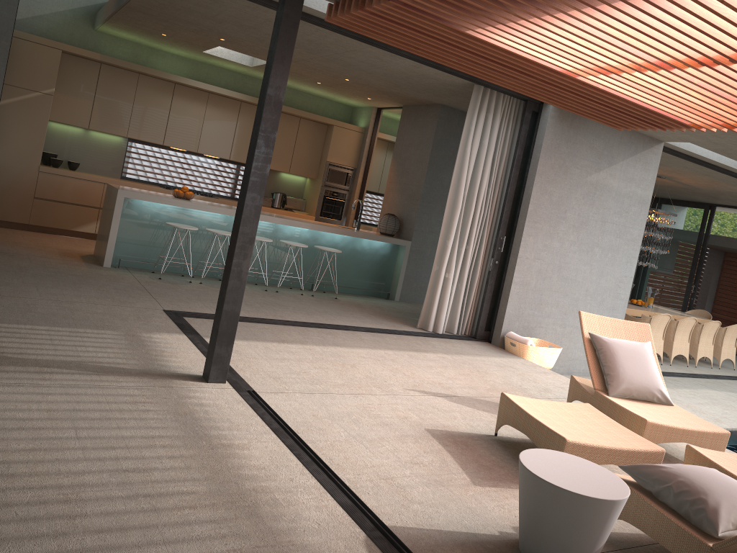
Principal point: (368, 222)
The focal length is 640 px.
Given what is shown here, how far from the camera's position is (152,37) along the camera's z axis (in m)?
8.80

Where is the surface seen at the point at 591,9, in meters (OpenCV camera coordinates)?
(1.38, -1.32, 3.93)

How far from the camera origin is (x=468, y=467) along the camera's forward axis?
3.63m

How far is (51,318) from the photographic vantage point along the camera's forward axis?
4.76 meters

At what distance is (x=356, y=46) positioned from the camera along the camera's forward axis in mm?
6845

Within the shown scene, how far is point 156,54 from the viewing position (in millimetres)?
9704

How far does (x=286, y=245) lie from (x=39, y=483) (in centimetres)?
573

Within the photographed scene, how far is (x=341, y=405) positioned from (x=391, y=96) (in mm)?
6170

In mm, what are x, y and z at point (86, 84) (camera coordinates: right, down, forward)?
(-3951, -1941, 8918)

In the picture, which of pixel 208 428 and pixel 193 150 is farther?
pixel 193 150

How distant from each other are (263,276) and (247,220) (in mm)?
4283

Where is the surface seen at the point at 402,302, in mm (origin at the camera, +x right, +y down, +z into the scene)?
(503, 1162, 9360)

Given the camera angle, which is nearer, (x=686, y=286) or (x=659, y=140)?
(x=659, y=140)

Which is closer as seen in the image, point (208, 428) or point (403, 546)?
point (403, 546)

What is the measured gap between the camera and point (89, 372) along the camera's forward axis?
12.5 ft

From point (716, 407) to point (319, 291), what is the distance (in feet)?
17.6

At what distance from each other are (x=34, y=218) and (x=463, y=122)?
20.3 feet

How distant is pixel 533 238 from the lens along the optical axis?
298 inches

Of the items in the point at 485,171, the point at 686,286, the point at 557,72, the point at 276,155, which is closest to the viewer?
the point at 557,72

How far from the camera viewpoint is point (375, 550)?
8.28 ft

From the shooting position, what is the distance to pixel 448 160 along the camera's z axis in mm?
9459

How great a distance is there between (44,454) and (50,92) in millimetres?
7001

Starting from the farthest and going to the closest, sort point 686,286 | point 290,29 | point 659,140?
point 686,286
point 659,140
point 290,29
